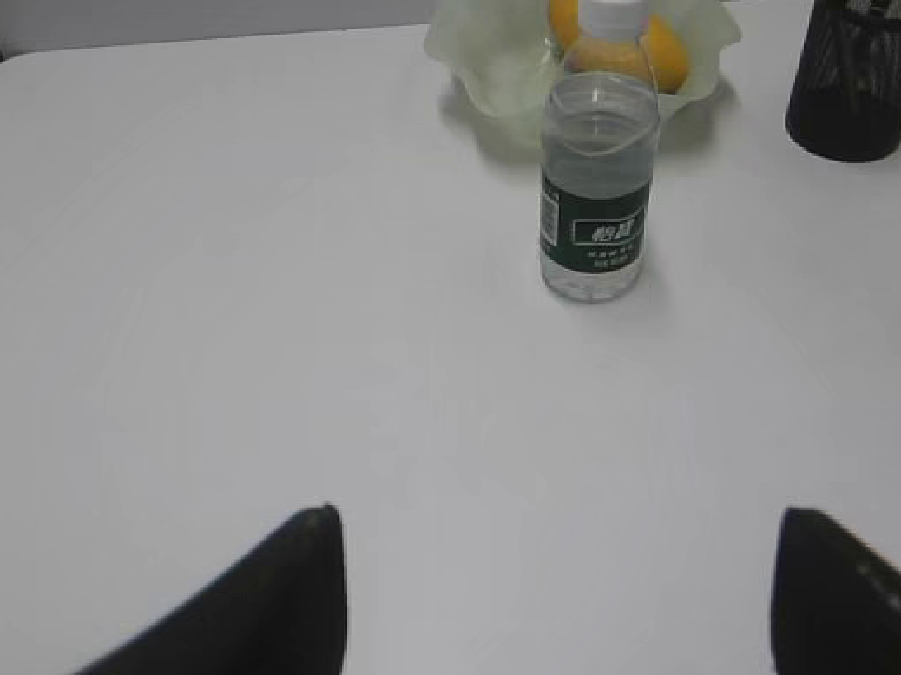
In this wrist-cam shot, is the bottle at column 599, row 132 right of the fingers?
Yes
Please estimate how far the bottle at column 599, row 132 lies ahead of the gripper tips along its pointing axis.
312mm
